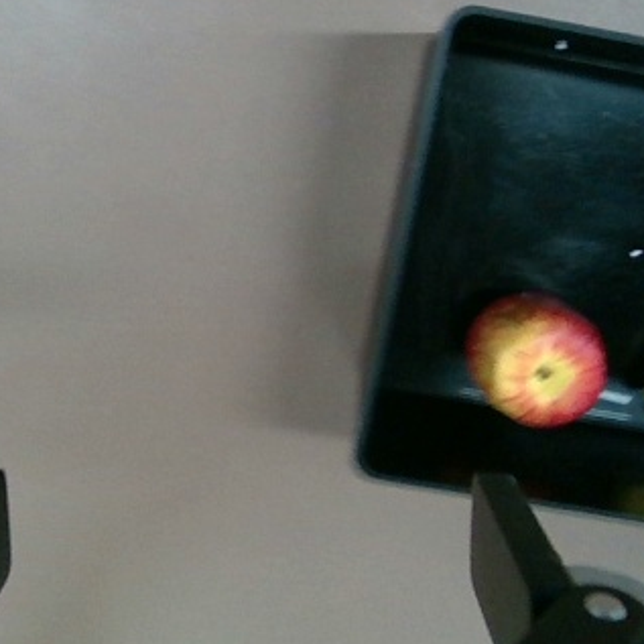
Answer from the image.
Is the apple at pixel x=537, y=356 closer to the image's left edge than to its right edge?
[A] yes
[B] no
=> [B]
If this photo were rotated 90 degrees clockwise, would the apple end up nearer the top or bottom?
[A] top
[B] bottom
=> [B]
